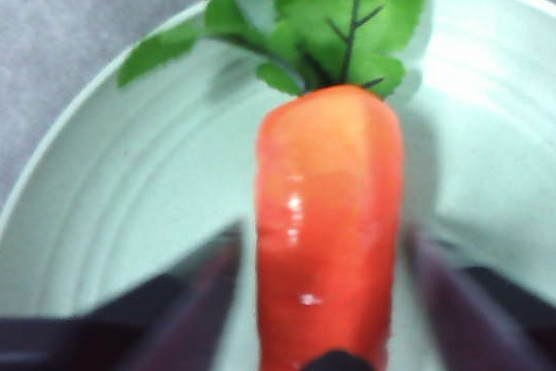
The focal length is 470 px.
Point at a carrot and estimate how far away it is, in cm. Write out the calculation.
Position in the image: (329, 146)
Opposite edges: (258, 238), (395, 238)
Apparent size = 395 − 258 = 137 px
Real size ≈ 3.1 cm
Distance from the camera = focal length × real size / apparent size = 470 × 3.1 / 137 = 10.6 cm
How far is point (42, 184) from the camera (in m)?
0.145
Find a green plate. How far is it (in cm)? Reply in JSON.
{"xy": [526, 109], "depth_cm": 14.1}
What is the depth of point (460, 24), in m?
0.141
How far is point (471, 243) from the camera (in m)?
0.135
